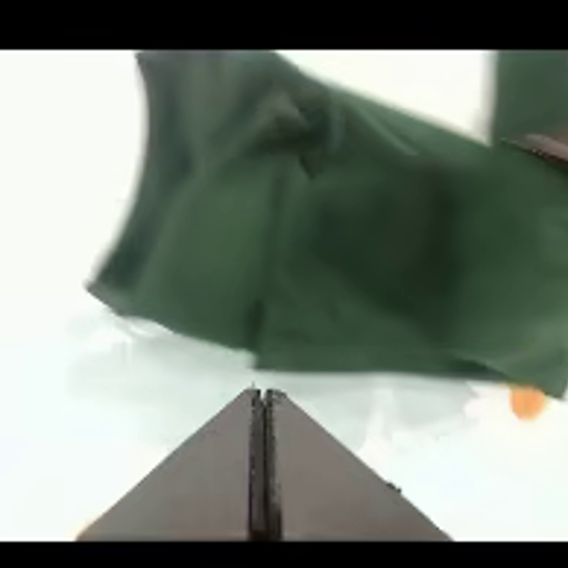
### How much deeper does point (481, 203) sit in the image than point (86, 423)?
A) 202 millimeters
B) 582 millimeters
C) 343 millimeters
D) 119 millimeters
D

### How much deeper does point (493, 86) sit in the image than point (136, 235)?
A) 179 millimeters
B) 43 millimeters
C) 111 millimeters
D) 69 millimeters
C

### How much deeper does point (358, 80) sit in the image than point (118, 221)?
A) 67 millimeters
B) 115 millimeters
A

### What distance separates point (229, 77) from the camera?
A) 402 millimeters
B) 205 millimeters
A

